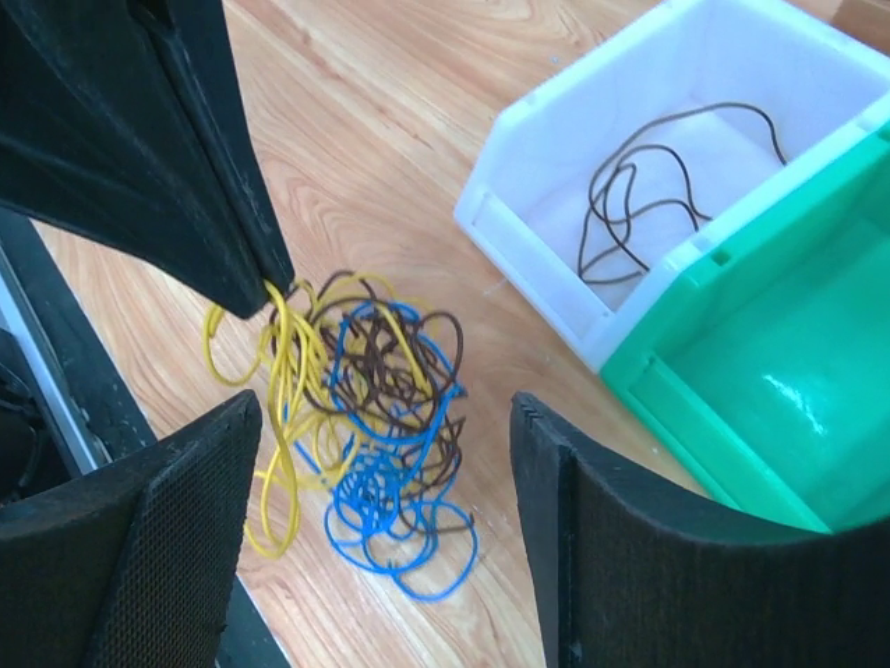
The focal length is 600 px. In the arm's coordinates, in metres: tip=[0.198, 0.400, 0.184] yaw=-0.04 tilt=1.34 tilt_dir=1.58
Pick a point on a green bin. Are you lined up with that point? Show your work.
Green bin: at (808, 368)
Spot straight below the gripper: (474, 521)
Gap right in the picture ≈ 0.167 m
Gap up in the picture ≈ 0.063 m
Picture right, in the arm's axes = (cos(yaw), sin(yaw)) = (cos(-0.04), sin(-0.04)) = (0.999, -0.040)
Picture up, in the arm's axes = (-sin(yaw), cos(yaw)) = (0.040, 0.999)
Move = gap right × picture right + gap up × picture up = 0.167 × (0.999, -0.040) + 0.063 × (0.040, 0.999) = (0.169, 0.056) m
Target = tip + move = (0.198, 0.400) + (0.169, 0.056) = (0.367, 0.456) m
Distance to move = √(0.169² + 0.056²) = 0.178 m
Lined up (within 0.02 m)? 0.178 ≥ 0.02, so no
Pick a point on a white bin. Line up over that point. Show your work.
White bin: at (709, 50)
Spot straight below the gripper: (474, 521)
Gap right in the picture ≈ 0.150 m
Gap up in the picture ≈ 0.237 m
Picture right, in the arm's axes = (cos(yaw), sin(yaw)) = (cos(-0.04), sin(-0.04)) = (0.999, -0.040)
Picture up, in the arm's axes = (-sin(yaw), cos(yaw)) = (0.040, 0.999)
Move = gap right × picture right + gap up × picture up = 0.150 × (0.999, -0.040) + 0.237 × (0.040, 0.999) = (0.159, 0.231) m
Target = tip + move = (0.198, 0.400) + (0.159, 0.231) = (0.357, 0.631) m
Distance to move = √(0.159² + 0.231²) = 0.280 m
Lined up to begin with (within 0.02 m)? 0.280 ≥ 0.02, so no
